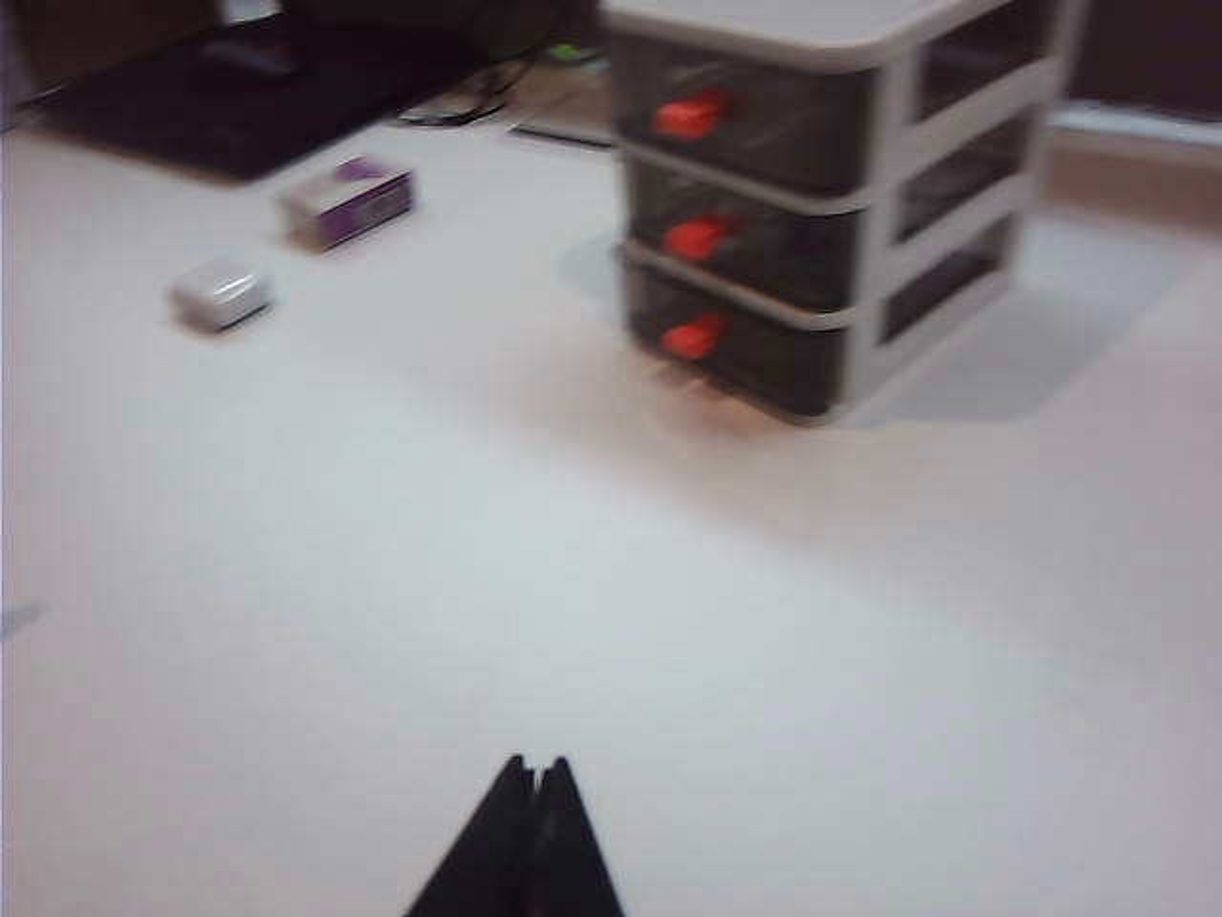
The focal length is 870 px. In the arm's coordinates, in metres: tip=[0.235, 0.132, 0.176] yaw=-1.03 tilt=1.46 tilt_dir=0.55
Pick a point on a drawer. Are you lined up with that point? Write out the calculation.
Drawer: at (802, 256)
Spot straight below the gripper: below the picture
Gap right in the picture ≈ 0.068 m
Gap up in the picture ≈ 0.265 m
Picture right, in the arm's axes = (cos(yaw), sin(yaw)) = (cos(-1.03), sin(-1.03)) = (0.515, -0.857)
Picture up, in the arm's axes = (-sin(yaw), cos(yaw)) = (0.857, 0.515)
Move = gap right · picture right + gap up · picture up = 0.068 · (0.515, -0.857) + 0.265 · (0.857, 0.515) = (0.262, 0.078) m
New position = tip + move = (0.235, 0.132) + (0.262, 0.078) = (0.497, 0.210) m
Distance to move = √(0.262² + 0.078²) = 0.273 m
Lined up (within 0.02 m)? 0.273 ≥ 0.02, so no
